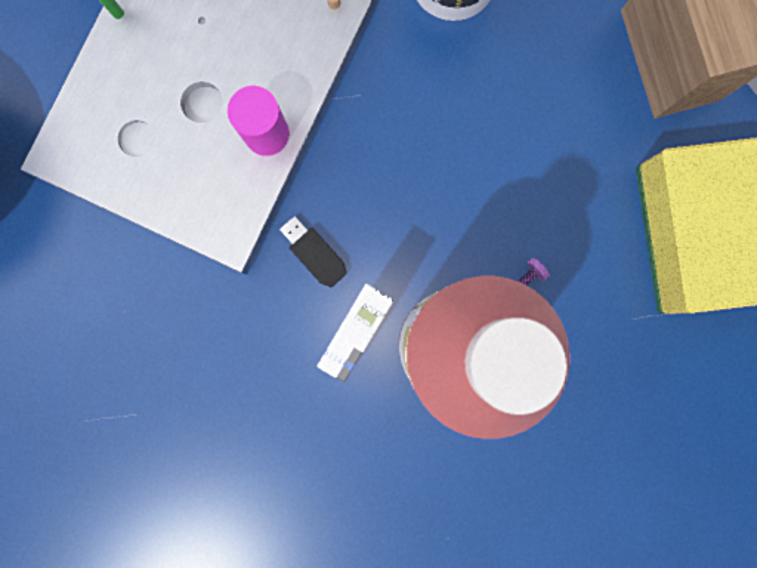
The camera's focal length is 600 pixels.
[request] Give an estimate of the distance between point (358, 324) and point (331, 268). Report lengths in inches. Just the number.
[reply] 2.8
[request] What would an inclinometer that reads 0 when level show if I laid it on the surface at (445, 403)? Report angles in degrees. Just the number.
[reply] 60
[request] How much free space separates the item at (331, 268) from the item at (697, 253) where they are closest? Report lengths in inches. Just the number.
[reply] 7.1
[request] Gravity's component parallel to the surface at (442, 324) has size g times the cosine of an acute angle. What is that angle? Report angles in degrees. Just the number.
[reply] 30
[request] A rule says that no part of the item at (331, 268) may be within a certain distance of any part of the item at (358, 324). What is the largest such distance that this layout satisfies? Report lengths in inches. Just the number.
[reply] 0.7
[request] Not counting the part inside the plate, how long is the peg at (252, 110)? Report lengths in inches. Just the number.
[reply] 1.5
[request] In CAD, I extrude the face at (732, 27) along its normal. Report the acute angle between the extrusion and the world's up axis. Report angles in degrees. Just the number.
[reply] 0
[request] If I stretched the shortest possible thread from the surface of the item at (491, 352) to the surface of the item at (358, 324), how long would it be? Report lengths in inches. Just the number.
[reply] 0.5
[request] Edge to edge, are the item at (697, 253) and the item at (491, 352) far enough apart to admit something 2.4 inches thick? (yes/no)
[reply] yes
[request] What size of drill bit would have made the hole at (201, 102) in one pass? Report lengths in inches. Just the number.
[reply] 1.0
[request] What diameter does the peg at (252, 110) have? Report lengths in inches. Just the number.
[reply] 1.1
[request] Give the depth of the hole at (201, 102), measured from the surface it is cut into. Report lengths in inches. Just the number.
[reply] 0.3
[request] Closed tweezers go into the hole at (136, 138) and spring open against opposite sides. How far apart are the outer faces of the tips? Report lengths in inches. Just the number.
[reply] 0.9
